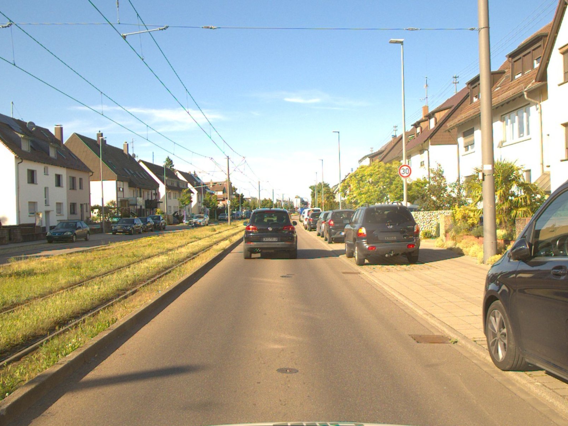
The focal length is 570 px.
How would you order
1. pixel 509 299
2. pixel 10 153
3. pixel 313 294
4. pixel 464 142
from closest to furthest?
1. pixel 509 299
2. pixel 313 294
3. pixel 464 142
4. pixel 10 153

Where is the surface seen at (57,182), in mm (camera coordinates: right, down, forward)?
(-23865, -3100, 60539)

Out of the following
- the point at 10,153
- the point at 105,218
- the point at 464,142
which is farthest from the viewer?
the point at 105,218

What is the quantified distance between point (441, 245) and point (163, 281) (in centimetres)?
1175

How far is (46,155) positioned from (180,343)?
186 ft

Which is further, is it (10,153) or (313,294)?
(10,153)

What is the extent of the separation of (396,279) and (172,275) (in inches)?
209

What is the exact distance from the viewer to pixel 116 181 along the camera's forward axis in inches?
3127

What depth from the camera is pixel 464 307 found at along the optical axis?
30.7 feet

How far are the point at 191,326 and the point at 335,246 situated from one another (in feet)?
57.4

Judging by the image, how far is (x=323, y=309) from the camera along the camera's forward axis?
951cm

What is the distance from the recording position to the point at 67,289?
12067 mm

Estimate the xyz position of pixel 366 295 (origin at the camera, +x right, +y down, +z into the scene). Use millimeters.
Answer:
(1590, 1525, 11064)

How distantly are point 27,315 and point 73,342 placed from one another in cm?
261

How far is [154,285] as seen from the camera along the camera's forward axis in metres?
12.0

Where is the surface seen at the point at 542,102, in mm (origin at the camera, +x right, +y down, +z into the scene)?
(11493, -4665, 25325)

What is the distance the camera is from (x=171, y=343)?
6.90 metres

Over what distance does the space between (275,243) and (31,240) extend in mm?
27015

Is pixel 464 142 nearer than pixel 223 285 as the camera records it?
No

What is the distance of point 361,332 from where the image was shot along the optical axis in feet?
25.1

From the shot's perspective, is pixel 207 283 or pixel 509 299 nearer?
pixel 509 299

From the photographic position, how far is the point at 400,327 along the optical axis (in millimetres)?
8135

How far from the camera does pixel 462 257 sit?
1688cm
